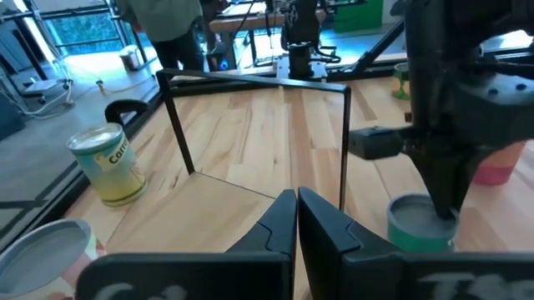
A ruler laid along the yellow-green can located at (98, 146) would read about 11.4 centimeters.
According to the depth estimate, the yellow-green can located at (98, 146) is 33.9 centimeters from the camera.
